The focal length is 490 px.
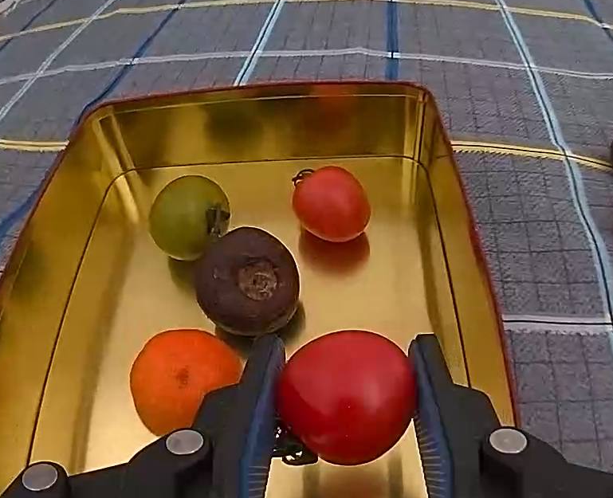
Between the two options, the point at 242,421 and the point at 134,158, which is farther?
the point at 134,158

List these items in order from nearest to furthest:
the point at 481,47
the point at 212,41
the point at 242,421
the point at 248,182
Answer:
the point at 242,421, the point at 248,182, the point at 481,47, the point at 212,41

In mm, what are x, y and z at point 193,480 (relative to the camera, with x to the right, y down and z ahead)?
(-20, 39, 75)

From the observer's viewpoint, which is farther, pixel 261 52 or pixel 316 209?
pixel 261 52

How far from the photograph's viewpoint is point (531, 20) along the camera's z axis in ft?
1.22

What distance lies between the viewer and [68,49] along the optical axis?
0.40 m

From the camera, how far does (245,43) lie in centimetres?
36.2

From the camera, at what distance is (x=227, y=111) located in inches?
9.35

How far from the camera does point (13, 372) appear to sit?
0.16 metres

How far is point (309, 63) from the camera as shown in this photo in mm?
334

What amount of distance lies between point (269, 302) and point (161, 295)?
0.196ft

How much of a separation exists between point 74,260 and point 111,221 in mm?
35

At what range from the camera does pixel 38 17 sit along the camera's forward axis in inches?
18.69

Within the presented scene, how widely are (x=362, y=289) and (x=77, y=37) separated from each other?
0.39 m

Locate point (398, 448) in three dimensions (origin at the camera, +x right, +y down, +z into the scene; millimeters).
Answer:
(32, 73, 166)

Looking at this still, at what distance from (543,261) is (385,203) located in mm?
82

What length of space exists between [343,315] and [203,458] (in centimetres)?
13.1

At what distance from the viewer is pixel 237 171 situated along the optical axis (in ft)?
0.86

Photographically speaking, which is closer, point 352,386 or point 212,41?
point 352,386

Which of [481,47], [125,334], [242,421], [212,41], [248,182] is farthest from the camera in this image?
[212,41]

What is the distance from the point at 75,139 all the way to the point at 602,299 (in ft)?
0.84

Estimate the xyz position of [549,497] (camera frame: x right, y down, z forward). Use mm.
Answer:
(35, 38, 61)

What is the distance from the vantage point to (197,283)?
18.7 cm
